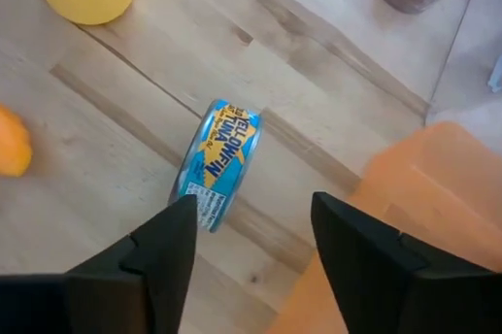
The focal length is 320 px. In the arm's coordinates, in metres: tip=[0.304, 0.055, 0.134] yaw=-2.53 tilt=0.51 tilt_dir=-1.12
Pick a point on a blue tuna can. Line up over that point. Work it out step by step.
Blue tuna can: at (217, 164)
Going straight down, the gripper lands at: (228, 205)
Error right in the picture: about -0.013 m
Error up in the picture: about 0.022 m
Picture right, in the arm's axes = (cos(yaw), sin(yaw)) = (cos(-2.53), sin(-2.53)) = (-0.819, -0.574)
Picture up, in the arm's axes = (-sin(yaw), cos(yaw)) = (0.574, -0.819)
Move = error right * picture right + error up * picture up = -0.013 * (-0.819, -0.574) + 0.022 * (0.574, -0.819) = (0.023, -0.011) m
Target = tip + move = (0.304, 0.055) + (0.023, -0.011) = (0.327, 0.044) m
Distance to move = sqrt(0.023^2 + (-0.011)^2) = 0.025 m
Lined up before the move (within 0.02 m)? 0.025 >= 0.02, so no
